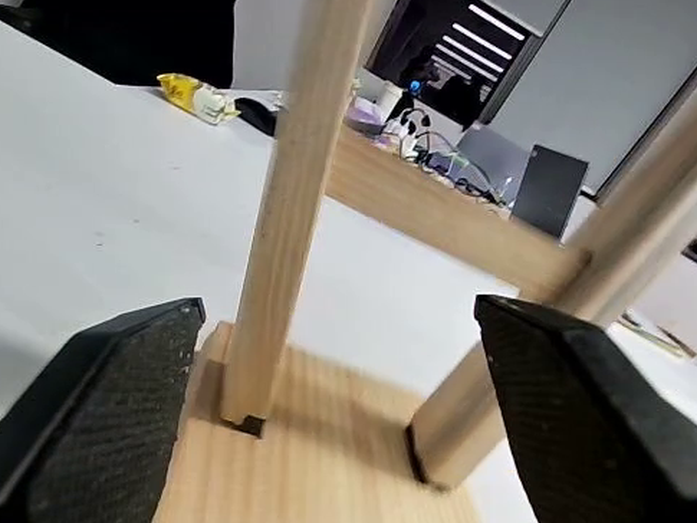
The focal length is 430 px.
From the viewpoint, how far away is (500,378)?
3.50 inches

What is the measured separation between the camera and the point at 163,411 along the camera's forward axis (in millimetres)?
78

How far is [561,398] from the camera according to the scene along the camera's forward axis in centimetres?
6.8

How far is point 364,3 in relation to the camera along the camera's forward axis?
11.6 cm

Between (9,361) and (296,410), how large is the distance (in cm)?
11.8

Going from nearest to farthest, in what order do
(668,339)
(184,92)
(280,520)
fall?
(280,520)
(184,92)
(668,339)

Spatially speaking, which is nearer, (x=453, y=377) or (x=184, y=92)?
(x=453, y=377)

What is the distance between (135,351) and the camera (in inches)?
2.68

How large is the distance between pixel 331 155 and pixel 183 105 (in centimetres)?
52.8

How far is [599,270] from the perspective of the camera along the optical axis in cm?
15.9

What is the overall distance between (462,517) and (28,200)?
29.1 cm

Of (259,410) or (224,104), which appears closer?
(259,410)

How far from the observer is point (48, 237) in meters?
0.234

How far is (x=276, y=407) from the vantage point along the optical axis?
0.635ft

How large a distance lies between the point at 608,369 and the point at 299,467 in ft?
0.455

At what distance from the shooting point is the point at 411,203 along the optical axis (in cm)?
15.2

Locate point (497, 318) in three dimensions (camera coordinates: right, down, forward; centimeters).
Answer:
(3.1, 1.2, 9.1)

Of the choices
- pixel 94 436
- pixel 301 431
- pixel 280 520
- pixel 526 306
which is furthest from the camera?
pixel 301 431

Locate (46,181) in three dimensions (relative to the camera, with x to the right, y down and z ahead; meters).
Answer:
(-0.198, -0.052, 0.279)

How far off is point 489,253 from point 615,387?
101mm

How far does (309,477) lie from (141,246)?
183mm

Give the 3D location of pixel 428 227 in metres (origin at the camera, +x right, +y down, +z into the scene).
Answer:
(0.028, -0.012, 0.155)

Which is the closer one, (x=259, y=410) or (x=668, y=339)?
(x=259, y=410)
